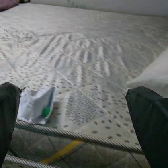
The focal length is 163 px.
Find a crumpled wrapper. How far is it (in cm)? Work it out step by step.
Pixel: (37, 105)
Edge pixels: (33, 123), (39, 90)
Span in pixels = √((39 - 33)² + (123 - 90)²) = 34 px
Real span ≈ 6.0 cm
Distance from the camera = focal length × real span / span in pixels = 163 × 6.0 / 34 = 28.8 cm
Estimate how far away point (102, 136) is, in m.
0.276
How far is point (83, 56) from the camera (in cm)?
54.3
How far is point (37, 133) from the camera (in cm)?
28.0
